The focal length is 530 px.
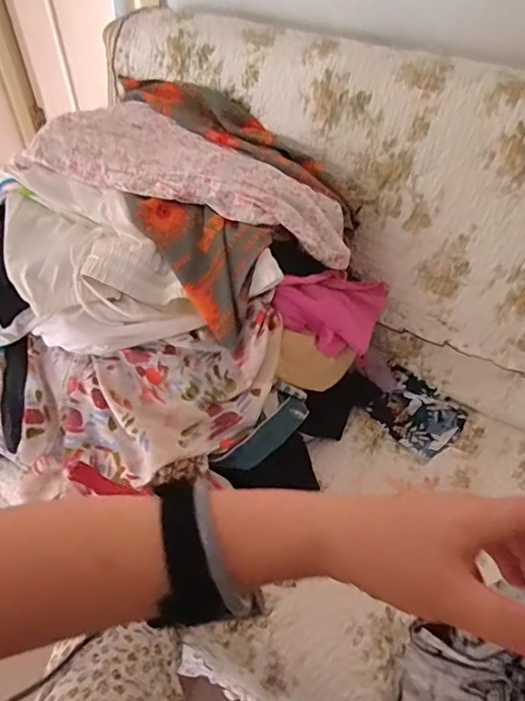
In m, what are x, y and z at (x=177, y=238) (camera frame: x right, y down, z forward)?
(-0.111, -0.146, 0.697)

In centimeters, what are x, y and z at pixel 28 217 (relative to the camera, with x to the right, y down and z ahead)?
(-32.2, -18.2, 73.4)

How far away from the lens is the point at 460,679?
387mm

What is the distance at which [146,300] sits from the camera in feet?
2.287

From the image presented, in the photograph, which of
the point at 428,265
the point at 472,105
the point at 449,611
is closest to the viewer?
the point at 449,611

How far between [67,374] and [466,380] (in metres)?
0.601

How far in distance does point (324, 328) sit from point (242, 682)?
47.5cm

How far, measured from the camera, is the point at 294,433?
757 millimetres

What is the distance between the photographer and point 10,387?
0.723 m

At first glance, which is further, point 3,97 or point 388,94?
point 3,97

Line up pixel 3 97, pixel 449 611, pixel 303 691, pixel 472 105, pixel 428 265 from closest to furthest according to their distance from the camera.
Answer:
pixel 449 611
pixel 303 691
pixel 472 105
pixel 428 265
pixel 3 97

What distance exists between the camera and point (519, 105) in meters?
0.688

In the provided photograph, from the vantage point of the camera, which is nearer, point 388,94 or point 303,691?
point 303,691

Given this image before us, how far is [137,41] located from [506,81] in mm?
600

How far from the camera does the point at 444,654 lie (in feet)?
1.267

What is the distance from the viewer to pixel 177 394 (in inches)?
27.02

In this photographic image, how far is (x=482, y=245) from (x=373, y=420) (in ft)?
1.009

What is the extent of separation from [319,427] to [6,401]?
0.451 m

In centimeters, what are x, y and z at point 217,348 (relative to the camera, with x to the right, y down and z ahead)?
(-6.2, -0.3, 73.0)

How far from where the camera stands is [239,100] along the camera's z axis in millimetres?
861

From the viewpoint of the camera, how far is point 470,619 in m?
0.256

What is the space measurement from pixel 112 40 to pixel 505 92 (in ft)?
2.148
